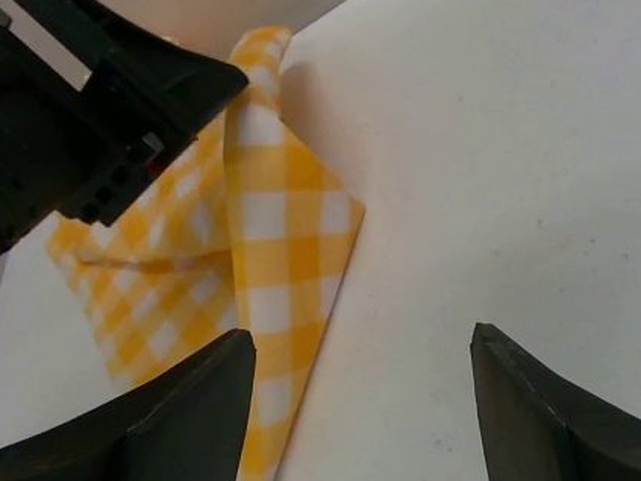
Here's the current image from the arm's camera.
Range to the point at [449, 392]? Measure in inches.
11.6 in
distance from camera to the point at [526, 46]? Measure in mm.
355 mm
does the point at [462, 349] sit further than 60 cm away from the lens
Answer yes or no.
no
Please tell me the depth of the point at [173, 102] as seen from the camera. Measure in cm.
29.4 cm
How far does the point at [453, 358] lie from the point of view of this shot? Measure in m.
0.301 m
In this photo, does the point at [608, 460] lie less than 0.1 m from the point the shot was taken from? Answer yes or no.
yes
